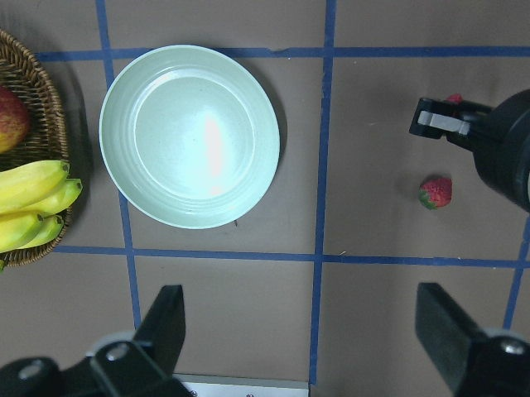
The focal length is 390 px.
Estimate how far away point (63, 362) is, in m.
0.554
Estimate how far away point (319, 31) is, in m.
0.393
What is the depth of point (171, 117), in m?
0.426
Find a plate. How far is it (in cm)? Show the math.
Position in the image: (190, 136)
Opposite edges: (189, 45), (189, 227)
Span in pixels = 227 - 45 = 182 px
Real span ≈ 19.5 cm
Distance from the camera = focal length * real span / span in pixels = 390 * 19.5 / 182 = 41.8 cm
